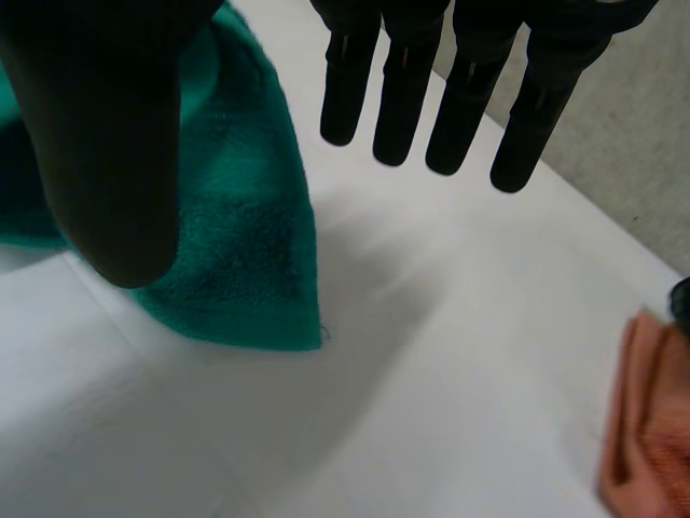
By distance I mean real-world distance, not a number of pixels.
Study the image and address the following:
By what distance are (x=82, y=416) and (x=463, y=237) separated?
0.787 feet

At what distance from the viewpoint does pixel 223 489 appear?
122 mm

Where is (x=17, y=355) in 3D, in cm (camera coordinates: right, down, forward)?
(-9.1, 2.8, 11.9)

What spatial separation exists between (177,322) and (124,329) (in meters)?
0.016

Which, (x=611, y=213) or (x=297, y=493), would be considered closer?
(x=297, y=493)

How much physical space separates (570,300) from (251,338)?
248mm

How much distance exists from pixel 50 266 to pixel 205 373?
62 millimetres

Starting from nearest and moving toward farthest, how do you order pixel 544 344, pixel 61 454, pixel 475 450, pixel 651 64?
pixel 61 454 < pixel 475 450 < pixel 544 344 < pixel 651 64

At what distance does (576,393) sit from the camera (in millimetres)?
232

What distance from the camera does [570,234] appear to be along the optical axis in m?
0.401

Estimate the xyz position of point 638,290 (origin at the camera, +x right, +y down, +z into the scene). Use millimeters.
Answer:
(275, 33, 389)

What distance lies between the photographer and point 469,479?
0.165 m

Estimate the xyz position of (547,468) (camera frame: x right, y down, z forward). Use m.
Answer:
(0.092, 0.095, 0.188)

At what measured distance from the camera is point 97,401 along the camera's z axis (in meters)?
0.121

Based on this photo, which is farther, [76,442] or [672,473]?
[672,473]

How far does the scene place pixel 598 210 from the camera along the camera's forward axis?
0.508m

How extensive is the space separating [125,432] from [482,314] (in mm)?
187

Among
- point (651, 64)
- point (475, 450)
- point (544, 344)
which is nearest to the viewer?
point (475, 450)

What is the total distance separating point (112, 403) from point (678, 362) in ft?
1.036

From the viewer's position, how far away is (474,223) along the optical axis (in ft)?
1.039

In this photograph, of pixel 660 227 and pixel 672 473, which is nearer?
pixel 672 473

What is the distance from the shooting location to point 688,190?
0.472 meters

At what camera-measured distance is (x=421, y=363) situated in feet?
0.632
